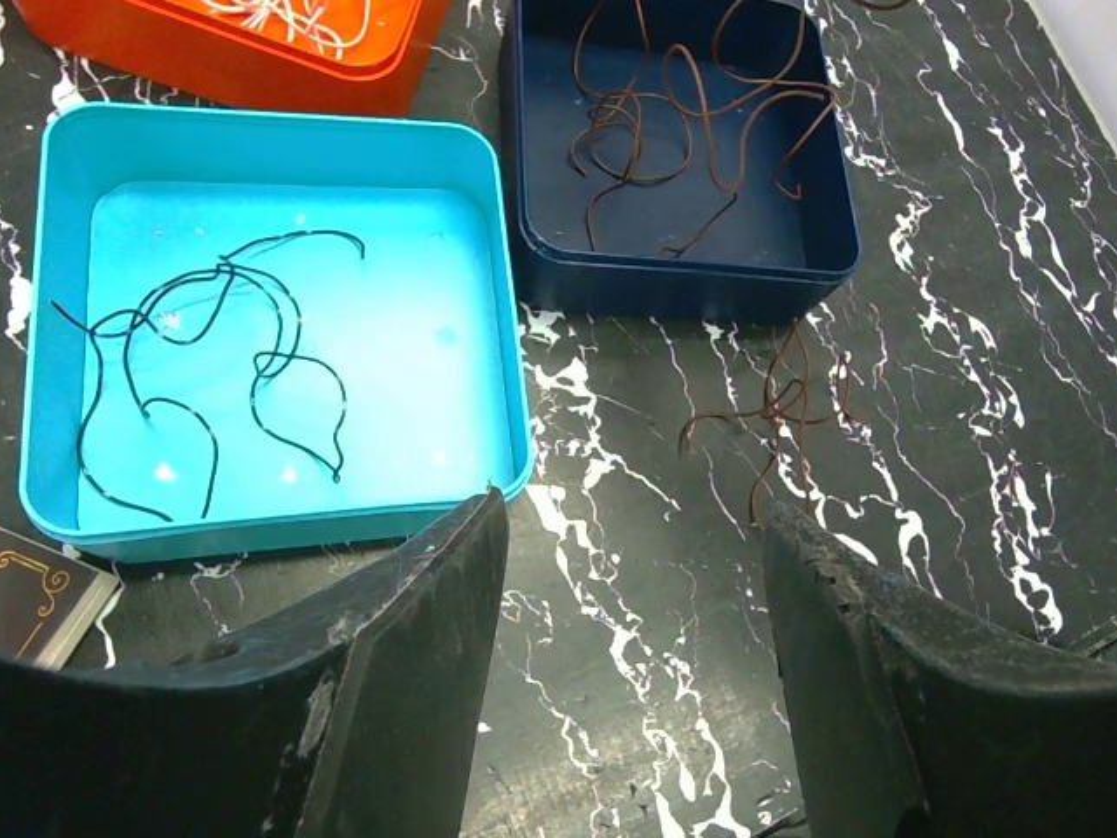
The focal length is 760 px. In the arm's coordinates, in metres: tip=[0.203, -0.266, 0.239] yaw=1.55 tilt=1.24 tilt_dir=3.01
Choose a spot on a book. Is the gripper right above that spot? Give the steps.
Book: pixel (14, 597)
Where the gripper would land: (484, 620)
Gap right in the image ≈ -0.179 m
Gap up in the image ≈ 0.001 m
Image right, in the arm's axes = (cos(yaw), sin(yaw)) = (cos(1.55), sin(1.55)) = (0.021, 1.000)
Image up, in the arm's axes = (-sin(yaw), cos(yaw)) = (-1.000, 0.021)
Move = gap right * image right + gap up * image up = -0.179 * (0.021, 1.000) + 0.001 * (-1.000, 0.021) = (-0.005, -0.179) m
New position = tip + move = (0.203, -0.266) + (-0.005, -0.179) = (0.198, -0.445) m
Length of the move = sqrt((-0.005)^2 + (-0.179)^2) = 0.179 m
Lined up (within 0.02 m)? 0.179 >= 0.02, so no
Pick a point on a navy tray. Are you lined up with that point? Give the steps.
Navy tray: pixel (781, 243)
Where the gripper would land: (484, 620)
Gap right in the image ≈ 0.162 m
Gap up in the image ≈ 0.228 m
Image right, in the arm's axes = (cos(yaw), sin(yaw)) = (cos(1.55), sin(1.55)) = (0.021, 1.000)
Image up, in the arm's axes = (-sin(yaw), cos(yaw)) = (-1.000, 0.021)
Move = gap right * image right + gap up * image up = 0.162 * (0.021, 1.000) + 0.228 * (-1.000, 0.021) = (-0.225, 0.167) m
New position = tip + move = (0.203, -0.266) + (-0.225, 0.167) = (-0.022, -0.099) m
Length of the move = sqrt((-0.225)^2 + 0.167^2) = 0.280 m
Lined up (within 0.02 m)? 0.280 >= 0.02, so no
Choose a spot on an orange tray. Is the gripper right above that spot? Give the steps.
Orange tray: pixel (184, 44)
Where the gripper would land: (484, 620)
Gap right in the image ≈ -0.163 m
Gap up in the image ≈ 0.254 m
Image right, in the arm's axes = (cos(yaw), sin(yaw)) = (cos(1.55), sin(1.55)) = (0.021, 1.000)
Image up, in the arm's axes = (-sin(yaw), cos(yaw)) = (-1.000, 0.021)
Move = gap right * image right + gap up * image up = -0.163 * (0.021, 1.000) + 0.254 * (-1.000, 0.021) = (-0.257, -0.158) m
New position = tip + move = (0.203, -0.266) + (-0.257, -0.158) = (-0.054, -0.424) m
Length of the move = sqrt((-0.257)^2 + (-0.158)^2) = 0.302 m
Lined up (within 0.02 m)? 0.302 >= 0.02, so no
